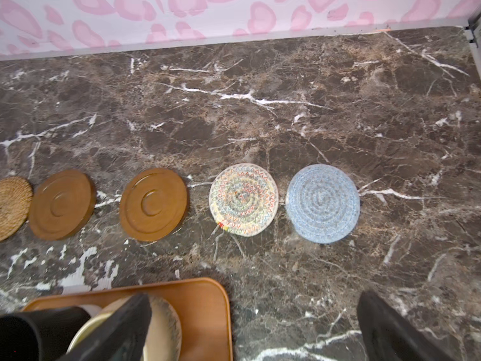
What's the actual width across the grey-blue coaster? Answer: 10 cm.
